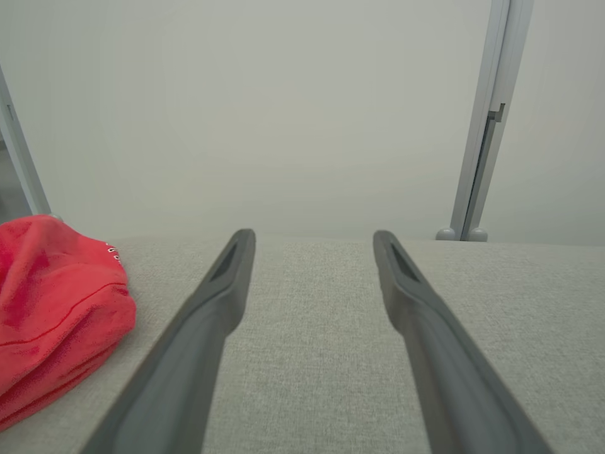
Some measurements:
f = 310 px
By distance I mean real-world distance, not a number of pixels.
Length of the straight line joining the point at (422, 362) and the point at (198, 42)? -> 0.663 metres
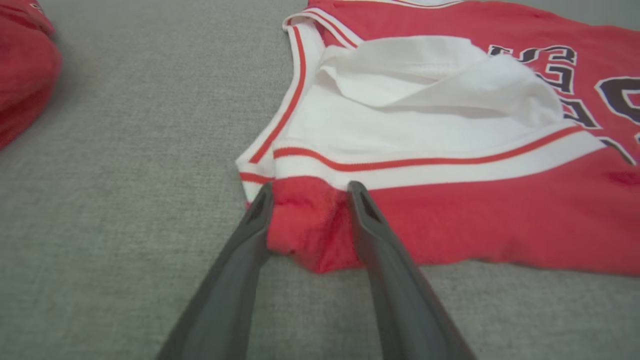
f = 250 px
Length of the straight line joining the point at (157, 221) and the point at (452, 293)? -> 0.118 metres
